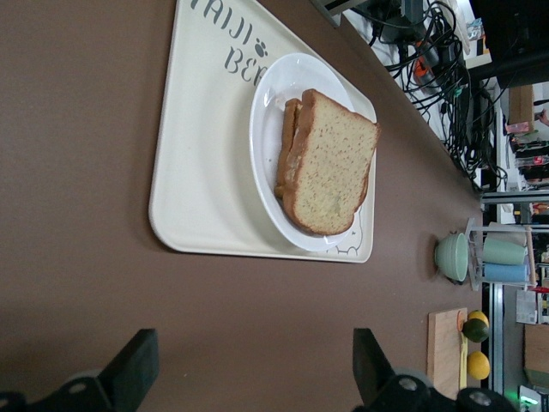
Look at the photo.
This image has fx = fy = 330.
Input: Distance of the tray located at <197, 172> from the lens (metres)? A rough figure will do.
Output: 0.29 metres.
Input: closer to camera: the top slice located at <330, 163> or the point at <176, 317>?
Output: The point at <176, 317>.
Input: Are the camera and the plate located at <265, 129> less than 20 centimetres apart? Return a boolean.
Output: False
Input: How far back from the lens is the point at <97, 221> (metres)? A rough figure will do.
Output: 0.23 metres.
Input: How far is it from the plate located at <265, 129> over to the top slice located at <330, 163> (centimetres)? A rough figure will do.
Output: 8 centimetres.
